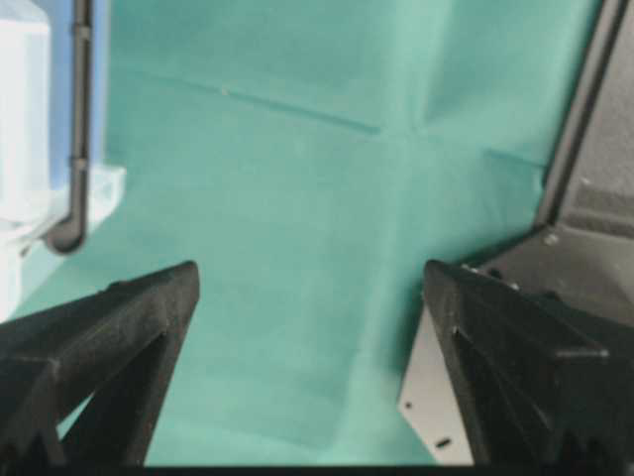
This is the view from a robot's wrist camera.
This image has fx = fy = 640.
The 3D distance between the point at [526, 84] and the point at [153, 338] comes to 29.7 centimeters.
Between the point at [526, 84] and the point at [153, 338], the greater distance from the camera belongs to the point at [526, 84].
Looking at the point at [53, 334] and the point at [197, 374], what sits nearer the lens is the point at [53, 334].
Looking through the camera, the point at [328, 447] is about 46.9 centimeters away.
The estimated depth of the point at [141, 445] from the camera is 12.7 centimeters.
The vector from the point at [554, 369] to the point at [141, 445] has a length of 8.0 centimeters.
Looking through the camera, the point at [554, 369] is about 9.3 centimeters away.
